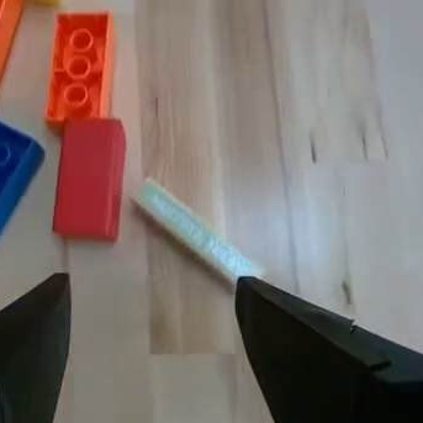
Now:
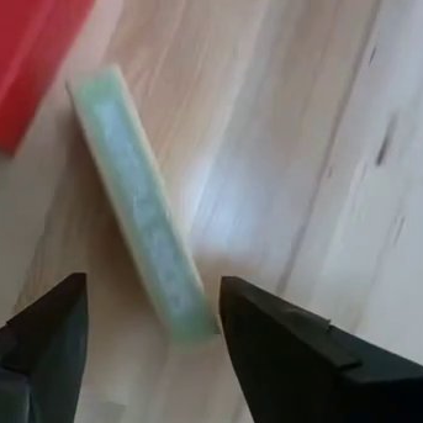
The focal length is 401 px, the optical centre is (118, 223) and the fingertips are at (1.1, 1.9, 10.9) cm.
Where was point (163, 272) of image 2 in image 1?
[223, 258]
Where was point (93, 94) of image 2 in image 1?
[145, 195]
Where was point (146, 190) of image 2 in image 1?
[193, 225]
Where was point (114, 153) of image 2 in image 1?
[169, 216]
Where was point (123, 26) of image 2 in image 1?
[145, 153]
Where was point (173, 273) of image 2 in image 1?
[228, 255]
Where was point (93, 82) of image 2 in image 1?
[142, 189]
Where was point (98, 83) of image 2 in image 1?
[145, 189]
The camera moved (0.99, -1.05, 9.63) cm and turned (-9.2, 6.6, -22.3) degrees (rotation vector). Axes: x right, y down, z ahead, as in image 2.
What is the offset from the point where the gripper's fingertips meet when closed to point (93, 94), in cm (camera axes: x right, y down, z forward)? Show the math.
Same point in image 1: (145, 195)
Lens distortion: small
Without the rotation = (145, 195) rotated by (9.2, -6.6, 22.3) degrees = (121, 134)
Disparity in y = 134 - 94 = 40 px
Pixels from centre = 134 - 223 = -89 px
Depth = (focal length * move down - pixels from centre * move ahead) / disparity = (401 * (-1.05) - (-89) * 9.63) / 40 = (-421.05 - (-857.07)) / 40 = 436.02 / 40 = 10.9 cm
Right of the camera = (x - centre x) * depth / focal length = (93 - 118) * 10.9 / 401 = -0.7 cm
Down from the camera = (y - centre y) * depth / focal length = (94 - 223) * 10.9 / 401 = -3.5 cm
Offset = (right, down, depth) - fingertips = (-0.7, -3.5, 10.9) - (1.1, 1.9, 10.9) = (-1.8, -5.4, 0.0) cm
Between the fingers? no
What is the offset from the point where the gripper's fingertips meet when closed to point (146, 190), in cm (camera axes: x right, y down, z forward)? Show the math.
Same point in image 1: (193, 225)
Lens distortion: small
Without the rotation = (193, 225) rotated by (9.2, -6.6, 22.3) degrees = (153, 182)
Disparity in y = 182 - 190 = -8 px, too small to triangulate
Depth by eye: about 10.1 cm
Right of the camera = (x - centre x) * depth / focal length = (146 - 118) * 10.1 / 401 = 0.7 cm
Down from the camera = (y - centre y) * depth / focal length = (190 - 223) * 10.1 / 401 = -0.8 cm
Offset = (right, down, depth) - fingertips = (0.7, -0.8, 10.1) - (1.1, 1.9, 10.9) = (-0.4, -2.7, -0.8) cm
Between the fingers? no
